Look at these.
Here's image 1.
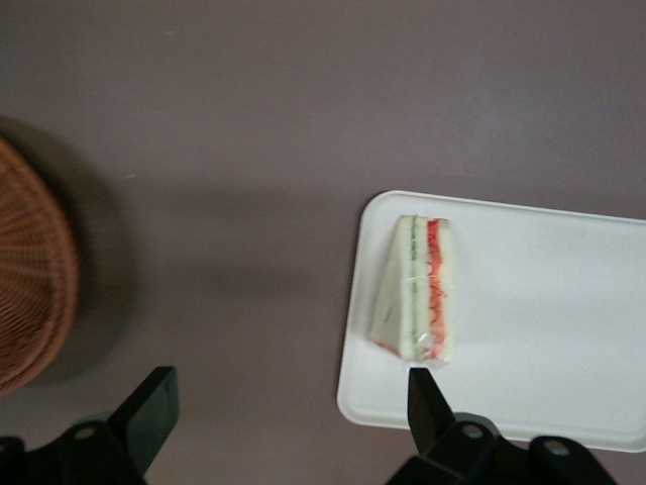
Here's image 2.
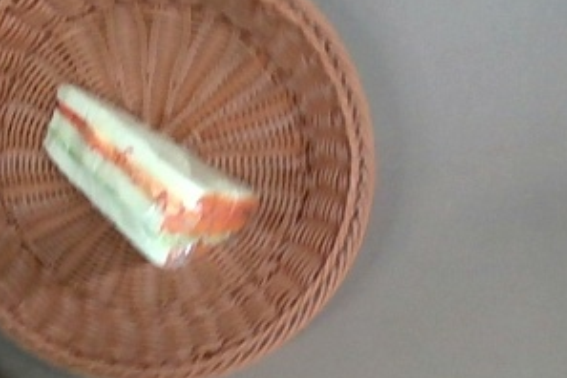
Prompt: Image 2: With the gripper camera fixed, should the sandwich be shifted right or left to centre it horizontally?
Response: right

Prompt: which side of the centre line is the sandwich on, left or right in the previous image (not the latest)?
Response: right

